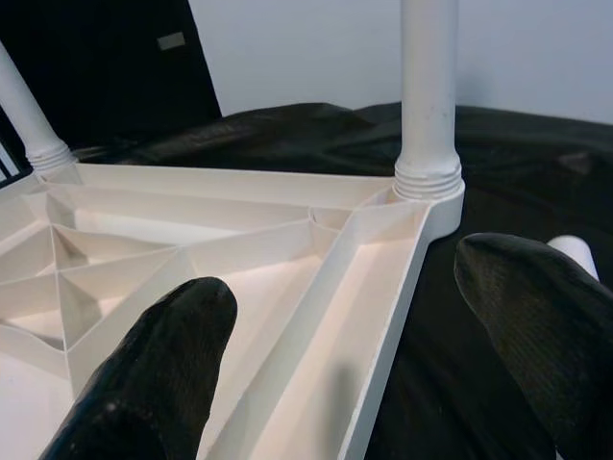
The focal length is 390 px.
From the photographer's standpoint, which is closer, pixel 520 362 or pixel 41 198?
pixel 520 362

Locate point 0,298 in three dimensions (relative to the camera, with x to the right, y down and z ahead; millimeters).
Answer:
(-218, 49, 278)

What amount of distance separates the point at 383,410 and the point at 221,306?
13.6 centimetres

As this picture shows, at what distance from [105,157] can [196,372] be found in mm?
596

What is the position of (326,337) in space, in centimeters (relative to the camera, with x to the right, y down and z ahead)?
(1.2, 6.3, 22.8)

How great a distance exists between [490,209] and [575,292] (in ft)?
0.877

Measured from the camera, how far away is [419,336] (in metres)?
0.229

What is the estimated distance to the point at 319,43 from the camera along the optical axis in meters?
0.575

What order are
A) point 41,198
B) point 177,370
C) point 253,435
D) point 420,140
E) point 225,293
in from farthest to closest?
point 41,198 → point 420,140 → point 253,435 → point 225,293 → point 177,370

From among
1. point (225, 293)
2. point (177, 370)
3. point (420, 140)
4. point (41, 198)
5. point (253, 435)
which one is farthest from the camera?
point (41, 198)

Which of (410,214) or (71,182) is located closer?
(410,214)

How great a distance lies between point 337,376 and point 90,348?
144 mm

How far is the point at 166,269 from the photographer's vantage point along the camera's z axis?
27.2cm

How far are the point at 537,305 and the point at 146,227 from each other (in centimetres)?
37.6

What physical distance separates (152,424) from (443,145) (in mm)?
247

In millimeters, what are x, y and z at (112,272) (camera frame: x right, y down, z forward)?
(-144, 32, 290)

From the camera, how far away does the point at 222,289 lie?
3.80 inches

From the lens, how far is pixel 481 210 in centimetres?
31.1

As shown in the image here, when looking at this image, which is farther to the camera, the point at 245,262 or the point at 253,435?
the point at 245,262

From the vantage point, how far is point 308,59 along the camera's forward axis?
1.942ft

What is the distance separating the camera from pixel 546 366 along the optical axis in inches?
2.69

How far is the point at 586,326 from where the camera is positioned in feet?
0.196

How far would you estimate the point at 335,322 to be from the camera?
234 millimetres
